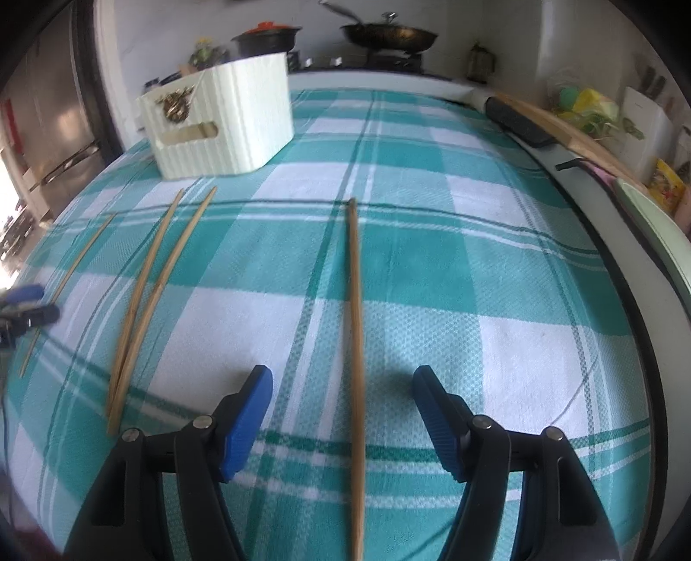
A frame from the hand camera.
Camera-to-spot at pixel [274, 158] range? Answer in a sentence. The depth at the spot at pixel [274, 158] is 26.7 cm.
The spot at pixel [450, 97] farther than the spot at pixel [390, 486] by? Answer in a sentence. The range offset of the spot at pixel [450, 97] beyond the spot at pixel [390, 486] is 39.2 cm.
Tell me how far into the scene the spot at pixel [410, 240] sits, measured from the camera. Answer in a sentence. The picture puts the spot at pixel [410, 240] at a depth of 17.7 cm.
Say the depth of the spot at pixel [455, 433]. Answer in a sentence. The distance from the camera to the spot at pixel [455, 433] is 6.9 cm.
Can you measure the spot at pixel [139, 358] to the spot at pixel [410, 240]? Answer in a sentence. The 3D distance between the spot at pixel [139, 358] and the spot at pixel [410, 240] comes to 19.5 cm.
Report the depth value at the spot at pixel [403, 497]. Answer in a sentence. Seen from the camera, the spot at pixel [403, 497] lies at a depth of 8.7 cm.
